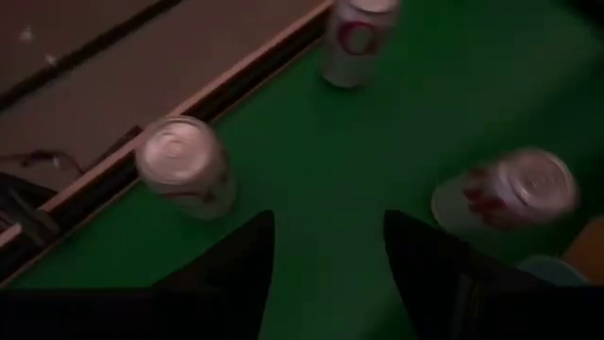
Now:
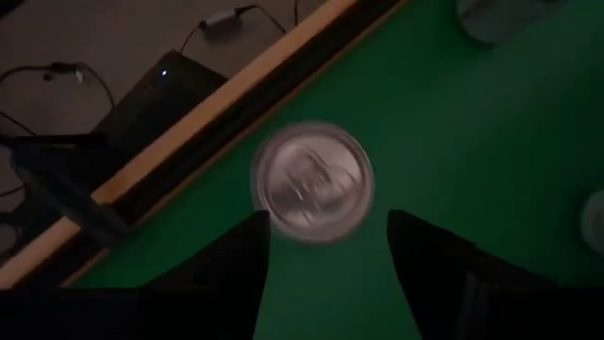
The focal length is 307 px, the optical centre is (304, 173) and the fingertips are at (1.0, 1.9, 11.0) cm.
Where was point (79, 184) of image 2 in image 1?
[23, 196]
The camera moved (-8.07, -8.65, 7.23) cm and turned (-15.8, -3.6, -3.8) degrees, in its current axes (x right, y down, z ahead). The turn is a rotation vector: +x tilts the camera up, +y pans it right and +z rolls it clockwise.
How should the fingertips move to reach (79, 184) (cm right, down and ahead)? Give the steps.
In image 1: (23, 196)
Lens distortion: small
With the camera's turn undone = (23, 196) rotated by (15.8, 3.6, 3.8) degrees = (52, 94)
Disparity in y = 94 - 184 = -90 px
Pixels from centre = 94 - 173 = -79 px
Depth = (focal length * move down - pixels from centre * move ahead) / disparity = (307 * (-8.65) - (-79) * 7.23) / (-90) = (-2655.55 - (-571.17)) / (-90) = -2084.38 / (-90) = 23.2 cm
Right of the camera ≈ -17.2 cm
Down from the camera ≈ 0.9 cm
Offset = (right, down, depth) - fingertips = (-17.2, 0.9, 23.2) - (1.0, 1.9, 11.0) = (-18.2, -1.0, 12.2) cm
Is that point where the fingertips would close? no
